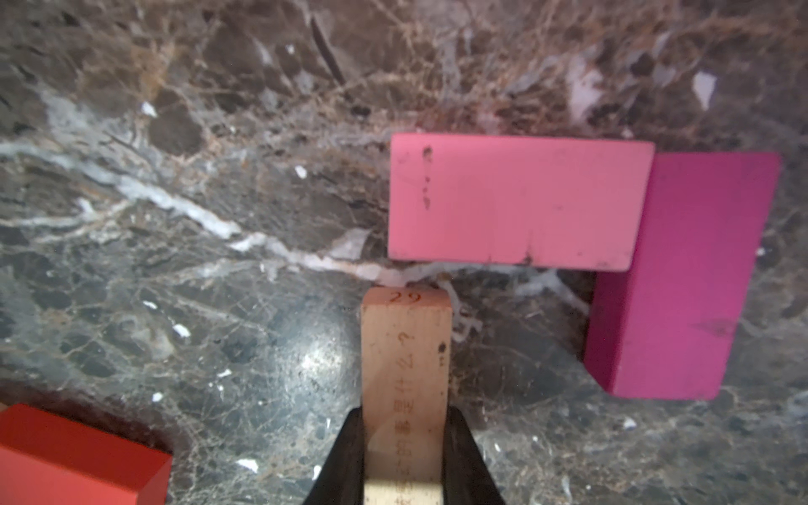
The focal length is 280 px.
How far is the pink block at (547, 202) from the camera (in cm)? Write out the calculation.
Physical size ≈ 6.0 cm
Edges: (390, 195), (643, 207)
Size in the image = √((643 - 390)² + (207 - 195)²) = 253 px
Depth = focal length · physical size / size in the image = 280 · 6.0 / 253 = 6.6 cm
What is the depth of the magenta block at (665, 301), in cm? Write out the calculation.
Physical size ≈ 6.0 cm
Edges: (640, 397), (706, 153)
Size in the image = √((706 - 640)² + (397 - 153)²) = 253 px
Depth = focal length · physical size / size in the image = 280 · 6.0 / 253 = 6.6 cm
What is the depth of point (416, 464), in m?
0.085
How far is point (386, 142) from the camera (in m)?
0.080
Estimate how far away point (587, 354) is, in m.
0.089
